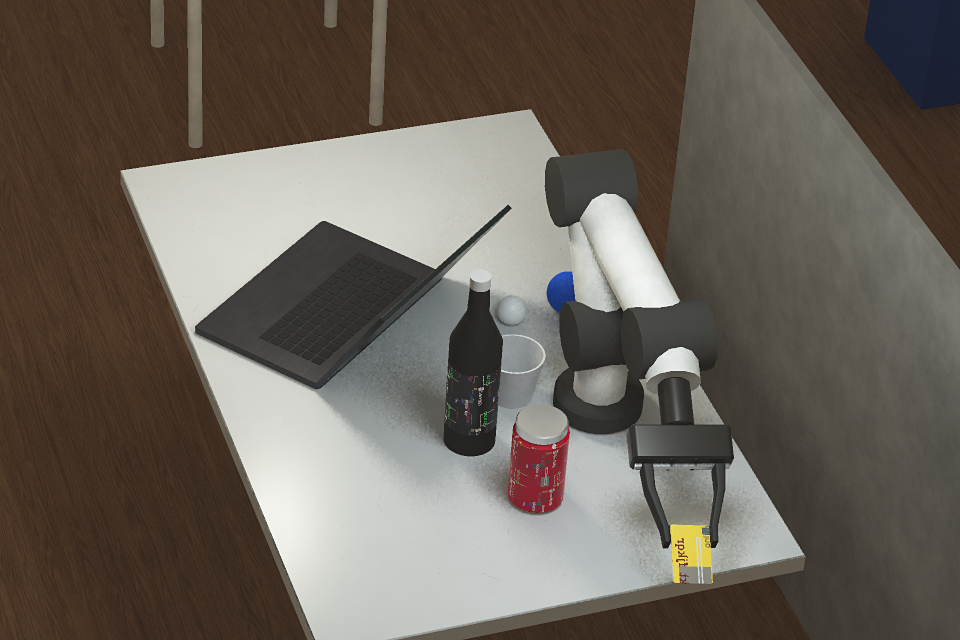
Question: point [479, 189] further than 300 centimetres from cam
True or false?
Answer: true

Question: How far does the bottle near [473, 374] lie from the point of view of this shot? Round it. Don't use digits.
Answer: four hundred six centimetres

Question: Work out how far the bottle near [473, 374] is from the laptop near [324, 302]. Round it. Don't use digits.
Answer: forty-two centimetres

